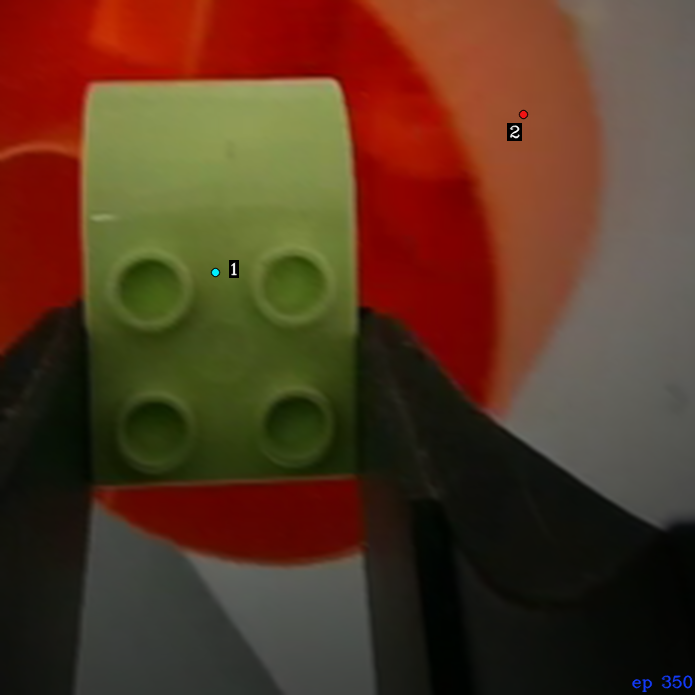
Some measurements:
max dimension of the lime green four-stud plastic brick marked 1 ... 4.5 centimeters
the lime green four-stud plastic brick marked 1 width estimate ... 3.0 centimeters
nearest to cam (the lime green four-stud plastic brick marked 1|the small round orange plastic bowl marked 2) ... The lime green four-stud plastic brick
